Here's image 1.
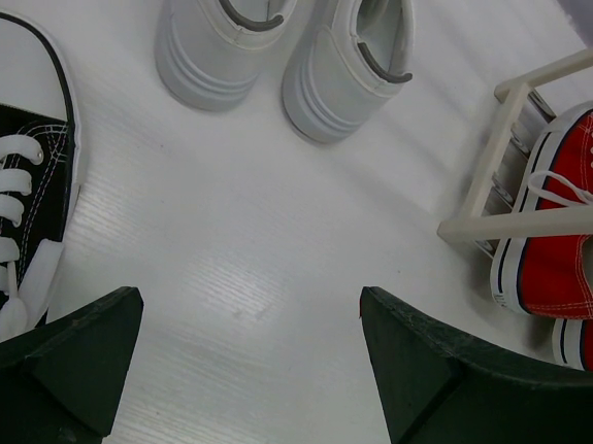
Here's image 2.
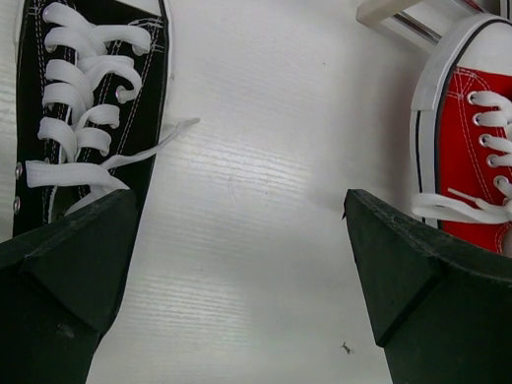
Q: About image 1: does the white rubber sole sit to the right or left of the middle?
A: Left.
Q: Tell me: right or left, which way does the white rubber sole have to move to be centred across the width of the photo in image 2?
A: Left.
